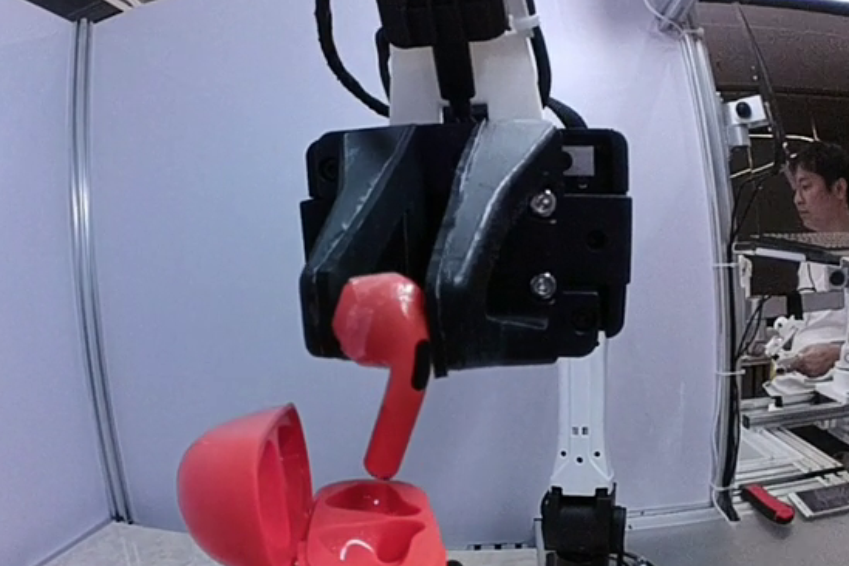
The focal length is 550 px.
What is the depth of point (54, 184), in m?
0.835
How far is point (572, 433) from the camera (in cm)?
49.6
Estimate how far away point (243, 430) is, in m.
0.072
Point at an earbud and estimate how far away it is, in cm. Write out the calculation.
Location: (381, 322)
Edge pixels: (373, 276), (399, 466)
Span in the image = √((399 - 373)² + (466 - 276)²) = 192 px
True span ≈ 3.1 cm
Depth = focal length · true span / span in the image = 550 · 3.1 / 192 = 8.9 cm
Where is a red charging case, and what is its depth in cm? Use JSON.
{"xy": [364, 546], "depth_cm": 7.0}
